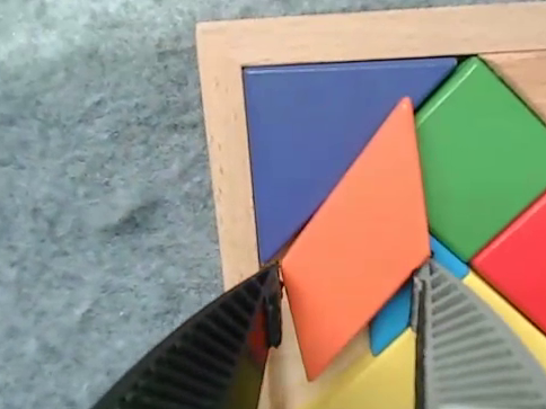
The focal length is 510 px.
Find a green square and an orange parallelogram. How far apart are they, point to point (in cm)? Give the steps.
Green square: at (485, 154), depth: about 11.5 cm
Orange parallelogram: at (355, 240), depth: about 11.8 cm
Gap in the image plane: about 3.5 cm
Depth gap = 11.8 - 11.5 = 0.3 cm
Distance = sqrt(gap in the image plane^2 + depth gap^2) = sqrt(3.5^2 + 0.3^2) = 3.5 cm
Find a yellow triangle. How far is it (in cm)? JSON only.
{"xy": [401, 397], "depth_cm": 13.6}
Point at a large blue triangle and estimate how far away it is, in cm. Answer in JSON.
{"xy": [310, 126], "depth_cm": 11.5}
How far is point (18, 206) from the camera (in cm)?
13.0
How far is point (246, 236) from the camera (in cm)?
12.3
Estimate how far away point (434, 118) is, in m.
0.113
